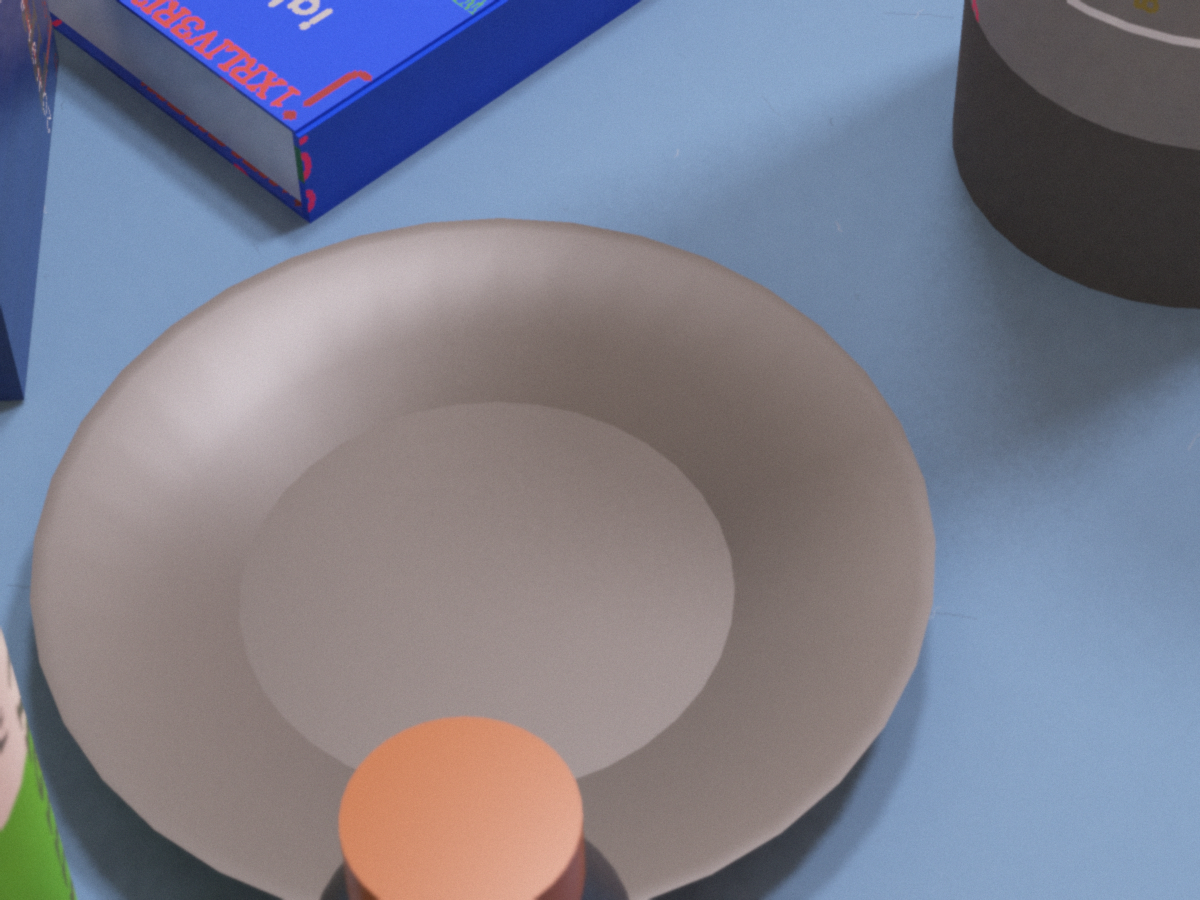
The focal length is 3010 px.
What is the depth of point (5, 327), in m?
0.526
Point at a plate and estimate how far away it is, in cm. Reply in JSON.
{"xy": [484, 546], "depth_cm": 51.3}
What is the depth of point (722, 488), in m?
0.518
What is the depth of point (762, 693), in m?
0.485
